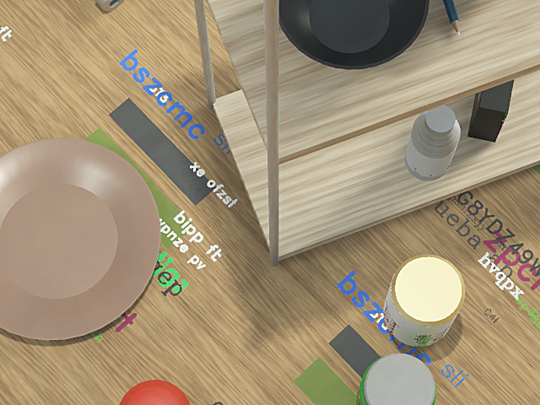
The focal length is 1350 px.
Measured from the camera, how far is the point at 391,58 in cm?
112.4

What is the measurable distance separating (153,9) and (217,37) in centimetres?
8.1

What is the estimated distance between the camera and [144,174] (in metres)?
1.493

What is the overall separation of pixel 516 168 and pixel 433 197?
0.098 meters

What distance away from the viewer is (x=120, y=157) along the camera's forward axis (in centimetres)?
147.8

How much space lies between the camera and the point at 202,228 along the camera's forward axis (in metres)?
1.474

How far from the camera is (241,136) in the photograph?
1488 mm

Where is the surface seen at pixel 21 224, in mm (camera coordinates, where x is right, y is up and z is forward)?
(-271, -23, 1472)

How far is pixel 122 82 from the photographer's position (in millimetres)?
1526

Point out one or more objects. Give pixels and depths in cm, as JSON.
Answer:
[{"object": "bottle", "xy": [432, 143], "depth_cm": 137.8}]

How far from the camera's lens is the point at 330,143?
1.156 m

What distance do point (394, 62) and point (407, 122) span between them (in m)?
0.329

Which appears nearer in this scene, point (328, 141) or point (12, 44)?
point (328, 141)

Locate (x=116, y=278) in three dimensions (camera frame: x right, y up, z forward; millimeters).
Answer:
(-165, -81, 1448)

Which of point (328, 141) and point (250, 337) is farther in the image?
point (250, 337)

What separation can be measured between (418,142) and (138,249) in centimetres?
32.2

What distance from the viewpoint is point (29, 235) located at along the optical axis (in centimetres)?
146.8
